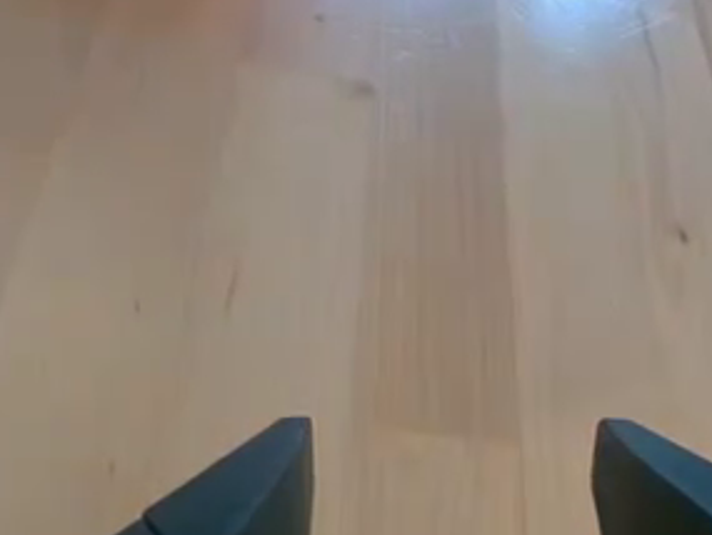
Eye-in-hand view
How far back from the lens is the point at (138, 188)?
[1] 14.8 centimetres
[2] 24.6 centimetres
[2] 24.6 centimetres
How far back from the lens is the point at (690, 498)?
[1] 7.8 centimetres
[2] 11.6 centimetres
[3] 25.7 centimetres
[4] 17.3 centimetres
[1] 7.8 centimetres
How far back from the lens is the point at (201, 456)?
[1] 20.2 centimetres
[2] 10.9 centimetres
[1] 20.2 centimetres
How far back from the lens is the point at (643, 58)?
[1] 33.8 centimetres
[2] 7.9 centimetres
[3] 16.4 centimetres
[1] 33.8 centimetres
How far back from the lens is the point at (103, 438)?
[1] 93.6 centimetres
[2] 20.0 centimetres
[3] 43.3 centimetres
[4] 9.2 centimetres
[2] 20.0 centimetres
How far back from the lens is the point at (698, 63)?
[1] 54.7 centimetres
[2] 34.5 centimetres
[2] 34.5 centimetres
